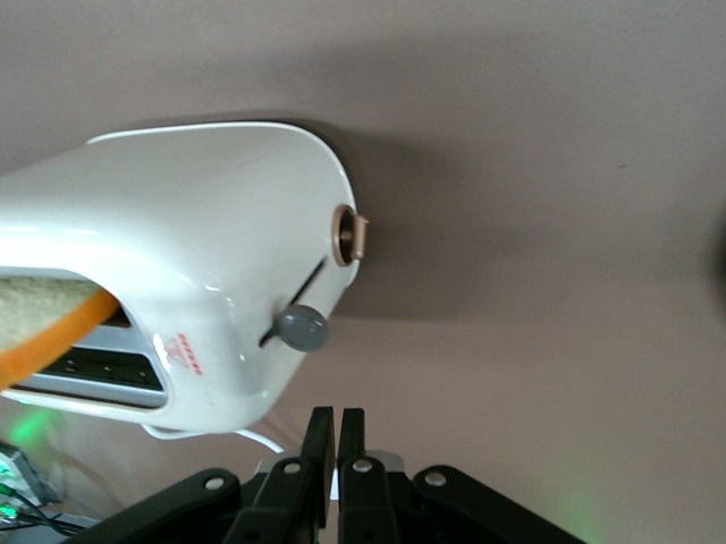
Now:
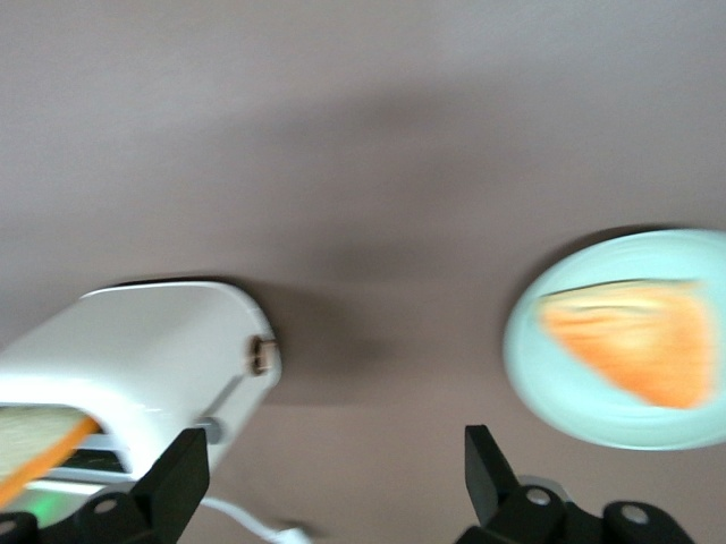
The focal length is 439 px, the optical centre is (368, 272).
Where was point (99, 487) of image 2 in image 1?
[116, 406]
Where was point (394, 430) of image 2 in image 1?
[508, 358]
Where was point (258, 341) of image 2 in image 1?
[347, 215]
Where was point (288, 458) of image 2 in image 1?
[351, 384]
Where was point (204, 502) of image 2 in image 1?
[234, 427]
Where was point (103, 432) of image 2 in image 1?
[124, 323]
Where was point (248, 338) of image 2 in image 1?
[338, 207]
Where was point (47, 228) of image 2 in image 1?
[30, 31]
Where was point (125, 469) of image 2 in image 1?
[158, 383]
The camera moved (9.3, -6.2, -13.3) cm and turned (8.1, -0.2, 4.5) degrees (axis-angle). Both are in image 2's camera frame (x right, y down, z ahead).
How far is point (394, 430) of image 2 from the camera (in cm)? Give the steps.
In image 1: (508, 358)
Lens distortion: small
Without the rotation = (508, 358) rotated by (-8.1, 0.2, -4.5) degrees = (524, 413)
Parallax in x = 524 - 394 = 130 px
Pixels from centre = 524 - 368 = 156 px
Depth = (focal length · move right - pixels from centre · move ahead) / parallax = (439 · 9.3 - 156 · (-13.3)) / 130 = (4082.7 - (-2074.8)) / 130 = 6157.5 / 130 = 47.4 cm
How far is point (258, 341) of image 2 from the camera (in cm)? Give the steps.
In image 1: (347, 215)
Lens distortion: small
Without the rotation = (347, 215) rotated by (-8.1, 0.2, -4.5) degrees = (347, 279)
Parallax in x = 347 - 258 = 89 px
Pixels from centre = 347 - 368 = -21 px
Depth = (focal length · move right - pixels from centre · move ahead) / parallax = (439 · 9.3 - (-21) · (-13.3)) / 89 = (4082.7 - 279.3) / 89 = 3803.4 / 89 = 42.7 cm
